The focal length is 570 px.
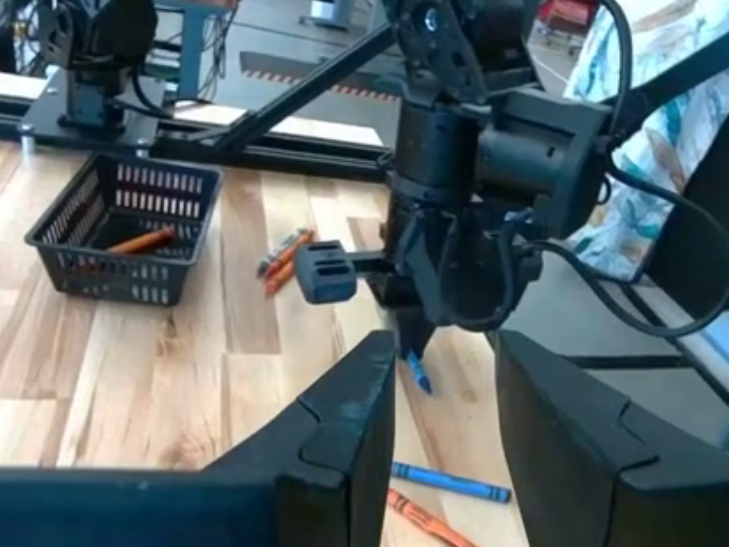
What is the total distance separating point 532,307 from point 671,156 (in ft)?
2.593

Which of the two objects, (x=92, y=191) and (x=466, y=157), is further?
(x=92, y=191)

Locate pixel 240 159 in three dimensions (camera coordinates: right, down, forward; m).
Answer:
(-0.141, -0.131, 0.664)

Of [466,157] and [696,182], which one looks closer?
[466,157]

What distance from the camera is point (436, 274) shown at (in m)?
0.362

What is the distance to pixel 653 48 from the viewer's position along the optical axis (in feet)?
6.690

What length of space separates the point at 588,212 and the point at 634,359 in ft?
6.083

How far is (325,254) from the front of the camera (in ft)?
1.304

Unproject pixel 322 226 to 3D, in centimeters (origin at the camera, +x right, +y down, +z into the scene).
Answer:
(-4.3, -4.9, 60.2)

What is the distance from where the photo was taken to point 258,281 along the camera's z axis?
50.2cm

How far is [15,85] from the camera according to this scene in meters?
0.692

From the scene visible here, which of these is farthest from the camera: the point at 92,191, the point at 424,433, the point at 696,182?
the point at 696,182

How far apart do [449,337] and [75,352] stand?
0.286 meters

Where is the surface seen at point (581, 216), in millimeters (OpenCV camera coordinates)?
(127, -33, 325)

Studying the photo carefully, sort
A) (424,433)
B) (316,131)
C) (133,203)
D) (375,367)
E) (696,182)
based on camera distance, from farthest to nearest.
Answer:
(696,182)
(316,131)
(133,203)
(424,433)
(375,367)

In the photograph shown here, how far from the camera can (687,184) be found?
2.150 meters

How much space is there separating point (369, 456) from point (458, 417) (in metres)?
0.367

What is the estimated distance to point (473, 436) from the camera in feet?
1.342

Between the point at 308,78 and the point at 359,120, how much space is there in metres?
2.689

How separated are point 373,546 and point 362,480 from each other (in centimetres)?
1.8

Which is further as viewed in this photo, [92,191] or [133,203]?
[133,203]

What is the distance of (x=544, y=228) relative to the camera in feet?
1.053

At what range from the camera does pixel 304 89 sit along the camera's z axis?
624 millimetres
